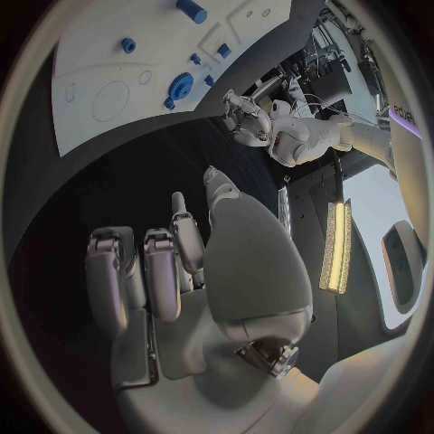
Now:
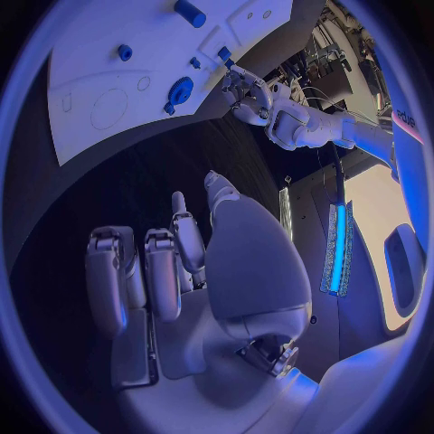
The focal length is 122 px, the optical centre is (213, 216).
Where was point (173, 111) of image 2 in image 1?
[173, 106]
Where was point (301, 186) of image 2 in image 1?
[300, 185]
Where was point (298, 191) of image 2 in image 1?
[297, 190]
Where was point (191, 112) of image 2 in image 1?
[190, 108]
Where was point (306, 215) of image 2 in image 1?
[305, 214]
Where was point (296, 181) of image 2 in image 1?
[295, 180]
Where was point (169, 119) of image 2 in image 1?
[169, 115]
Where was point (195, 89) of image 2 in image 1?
[195, 85]
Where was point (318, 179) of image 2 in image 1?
[317, 178]
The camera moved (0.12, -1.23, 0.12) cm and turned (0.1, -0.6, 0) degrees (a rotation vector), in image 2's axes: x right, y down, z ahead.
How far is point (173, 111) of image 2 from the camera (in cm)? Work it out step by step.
In image 1: (173, 106)
Lens distortion: too large to triangulate
Depth by eye ~ 24.6 cm
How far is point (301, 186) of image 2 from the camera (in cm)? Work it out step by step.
In image 1: (300, 185)
Lens distortion: too large to triangulate
Depth by eye ~ 222.1 cm
